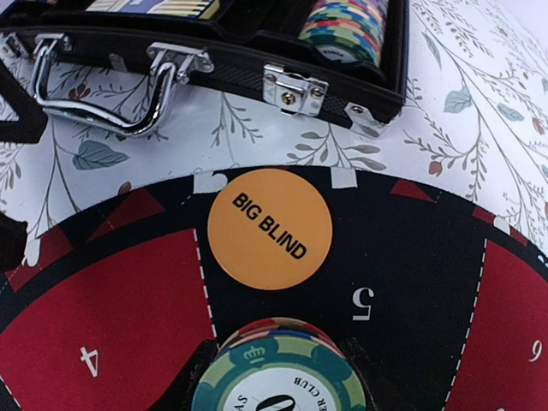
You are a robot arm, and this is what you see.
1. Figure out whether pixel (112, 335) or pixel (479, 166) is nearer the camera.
pixel (112, 335)
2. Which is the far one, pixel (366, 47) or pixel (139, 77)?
pixel (139, 77)
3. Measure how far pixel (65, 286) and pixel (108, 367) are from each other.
1.6 in
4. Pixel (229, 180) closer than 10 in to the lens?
yes
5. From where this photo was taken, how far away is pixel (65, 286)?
4.0 in
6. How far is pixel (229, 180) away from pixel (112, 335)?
3.2 in
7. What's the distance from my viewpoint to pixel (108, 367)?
3.6 in
